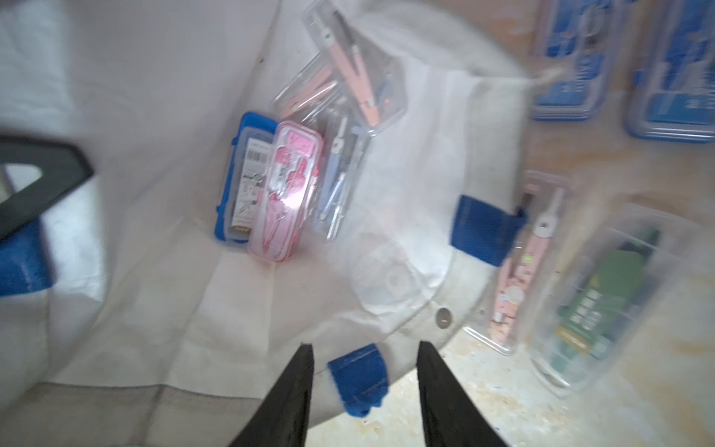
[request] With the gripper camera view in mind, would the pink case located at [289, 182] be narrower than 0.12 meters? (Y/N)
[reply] Y
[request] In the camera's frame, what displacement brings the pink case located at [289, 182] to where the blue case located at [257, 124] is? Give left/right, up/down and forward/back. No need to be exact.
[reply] 0.03 meters left, 0.06 meters up and 0.00 meters back
